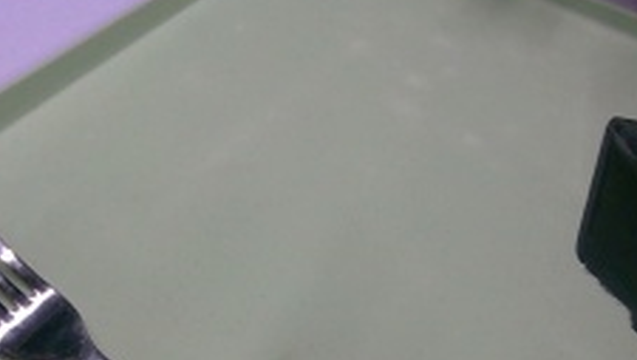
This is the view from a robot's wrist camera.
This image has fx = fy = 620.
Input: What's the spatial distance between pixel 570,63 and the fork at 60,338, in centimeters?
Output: Around 30.3 cm.
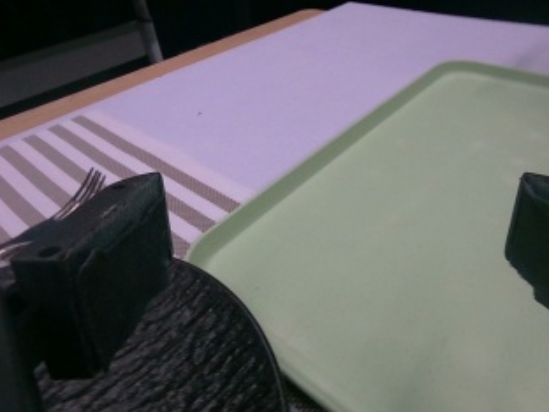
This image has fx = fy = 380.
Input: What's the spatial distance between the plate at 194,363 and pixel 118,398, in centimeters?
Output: Around 3.2 cm.
